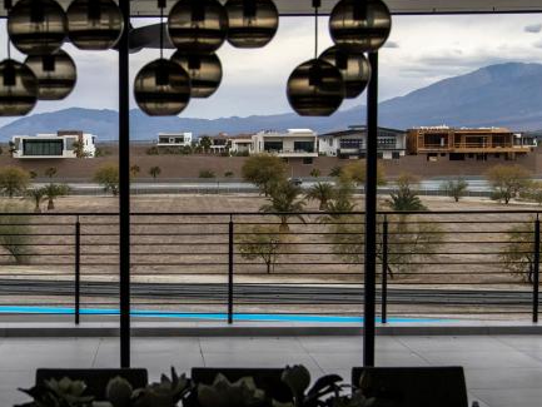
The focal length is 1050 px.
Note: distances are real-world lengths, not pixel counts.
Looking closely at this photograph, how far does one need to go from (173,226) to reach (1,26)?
121 inches

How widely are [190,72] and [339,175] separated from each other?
475 centimetres

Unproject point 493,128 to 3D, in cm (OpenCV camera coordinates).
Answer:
(128, -43, 636)

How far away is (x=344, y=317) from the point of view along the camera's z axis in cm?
879

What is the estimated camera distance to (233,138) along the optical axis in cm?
578

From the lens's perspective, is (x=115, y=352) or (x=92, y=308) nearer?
(x=115, y=352)

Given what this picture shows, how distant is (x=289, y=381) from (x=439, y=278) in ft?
22.6

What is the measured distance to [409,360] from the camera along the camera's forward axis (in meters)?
7.05

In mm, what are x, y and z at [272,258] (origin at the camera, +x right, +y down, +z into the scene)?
(8, 473, 9068)

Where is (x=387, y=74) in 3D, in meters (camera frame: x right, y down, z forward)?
(0.56, -0.63, 5.32)

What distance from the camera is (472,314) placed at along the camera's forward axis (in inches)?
367

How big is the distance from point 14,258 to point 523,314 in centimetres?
434

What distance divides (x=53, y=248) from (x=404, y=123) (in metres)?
4.26

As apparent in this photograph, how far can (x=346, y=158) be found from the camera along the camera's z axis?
5369mm

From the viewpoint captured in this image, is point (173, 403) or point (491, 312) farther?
point (491, 312)

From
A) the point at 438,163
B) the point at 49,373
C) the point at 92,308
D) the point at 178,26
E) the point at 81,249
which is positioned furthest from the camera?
the point at 92,308

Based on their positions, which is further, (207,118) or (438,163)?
(438,163)

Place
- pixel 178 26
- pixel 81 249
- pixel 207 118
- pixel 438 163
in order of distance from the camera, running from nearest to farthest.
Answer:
pixel 178 26 → pixel 207 118 → pixel 438 163 → pixel 81 249

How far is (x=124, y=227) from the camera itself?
5.00m

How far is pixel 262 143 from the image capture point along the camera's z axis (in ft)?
20.2

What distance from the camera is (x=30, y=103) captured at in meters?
2.90

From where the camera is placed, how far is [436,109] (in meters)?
5.80

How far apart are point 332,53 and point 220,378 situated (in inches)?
38.0
